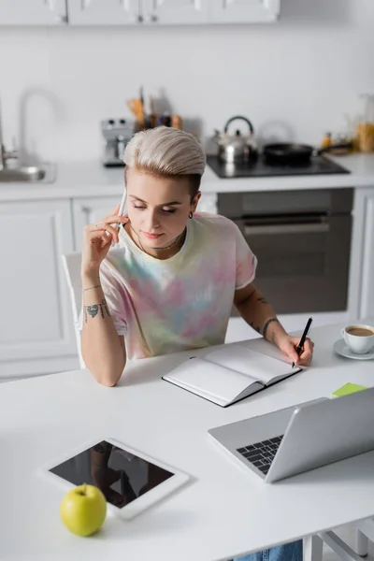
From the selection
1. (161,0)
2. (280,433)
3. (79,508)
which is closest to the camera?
(79,508)

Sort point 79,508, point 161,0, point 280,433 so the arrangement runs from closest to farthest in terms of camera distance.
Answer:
point 79,508 → point 280,433 → point 161,0

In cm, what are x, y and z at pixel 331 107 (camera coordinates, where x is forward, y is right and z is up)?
(382, 77, 92)

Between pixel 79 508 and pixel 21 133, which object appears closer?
pixel 79 508

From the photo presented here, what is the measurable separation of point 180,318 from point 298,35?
7.78 feet

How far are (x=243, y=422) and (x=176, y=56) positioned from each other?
265 centimetres

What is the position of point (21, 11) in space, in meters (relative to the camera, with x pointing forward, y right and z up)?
(3.16, -0.73, 1.19)

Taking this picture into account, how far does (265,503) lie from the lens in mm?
1164

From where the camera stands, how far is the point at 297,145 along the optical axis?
3652mm

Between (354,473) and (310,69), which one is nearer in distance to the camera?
(354,473)

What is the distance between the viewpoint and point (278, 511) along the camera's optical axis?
1.14 m

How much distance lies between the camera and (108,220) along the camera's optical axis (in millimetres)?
1622

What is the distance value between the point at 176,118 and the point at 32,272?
42.2 inches

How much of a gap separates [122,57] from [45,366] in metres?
1.59

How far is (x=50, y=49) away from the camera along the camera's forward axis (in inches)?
139

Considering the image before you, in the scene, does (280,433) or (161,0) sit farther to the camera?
(161,0)

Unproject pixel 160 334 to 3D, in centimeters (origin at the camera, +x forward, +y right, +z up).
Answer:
(180, -7, -14)

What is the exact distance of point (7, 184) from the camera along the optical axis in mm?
3178

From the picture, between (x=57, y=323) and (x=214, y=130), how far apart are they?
4.24ft

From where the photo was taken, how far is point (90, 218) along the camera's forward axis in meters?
3.19

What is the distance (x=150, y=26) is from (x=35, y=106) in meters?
0.70

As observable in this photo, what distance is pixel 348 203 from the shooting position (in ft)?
10.7

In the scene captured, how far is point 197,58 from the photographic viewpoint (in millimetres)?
3646
